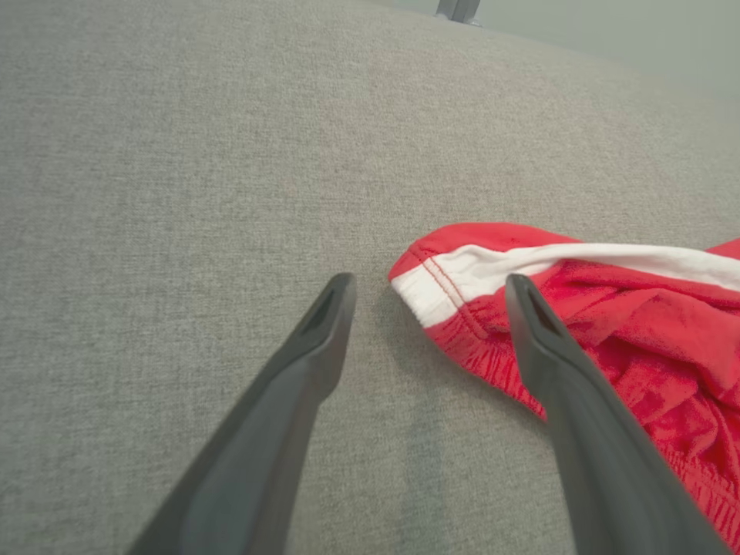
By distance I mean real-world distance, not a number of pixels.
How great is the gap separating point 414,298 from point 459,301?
0.63 inches

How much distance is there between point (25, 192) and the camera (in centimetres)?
16.5

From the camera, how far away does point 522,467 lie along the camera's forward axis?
0.15 meters

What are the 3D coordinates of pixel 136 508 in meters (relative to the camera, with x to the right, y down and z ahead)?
(-0.072, 0.072, 0.125)

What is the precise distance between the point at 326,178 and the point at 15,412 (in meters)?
0.15

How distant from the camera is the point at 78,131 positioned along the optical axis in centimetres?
18.3

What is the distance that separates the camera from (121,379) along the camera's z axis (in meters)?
0.14

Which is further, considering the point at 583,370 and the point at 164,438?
the point at 164,438

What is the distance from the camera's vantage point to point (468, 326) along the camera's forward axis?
12.6 cm

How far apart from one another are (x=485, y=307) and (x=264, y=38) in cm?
22.9

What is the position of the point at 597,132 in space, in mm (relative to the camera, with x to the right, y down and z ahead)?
(174, -111, 260)

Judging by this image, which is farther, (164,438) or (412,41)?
(412,41)

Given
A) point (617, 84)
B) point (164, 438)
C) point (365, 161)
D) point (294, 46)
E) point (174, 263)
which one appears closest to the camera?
point (164, 438)

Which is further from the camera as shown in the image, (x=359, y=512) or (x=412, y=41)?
(x=412, y=41)

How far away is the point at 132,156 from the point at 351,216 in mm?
103

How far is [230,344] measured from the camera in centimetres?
15.0

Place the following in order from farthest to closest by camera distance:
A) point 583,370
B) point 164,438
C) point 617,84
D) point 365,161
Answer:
point 617,84 > point 365,161 > point 164,438 > point 583,370

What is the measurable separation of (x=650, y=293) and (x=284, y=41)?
257 millimetres

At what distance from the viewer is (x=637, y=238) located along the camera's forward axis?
0.21 meters

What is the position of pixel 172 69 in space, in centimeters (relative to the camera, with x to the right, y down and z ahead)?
(-10.9, -11.5, 21.3)

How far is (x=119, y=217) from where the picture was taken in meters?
0.17

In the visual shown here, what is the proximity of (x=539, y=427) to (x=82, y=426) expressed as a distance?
16.9cm

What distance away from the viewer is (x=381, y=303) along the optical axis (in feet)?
0.55
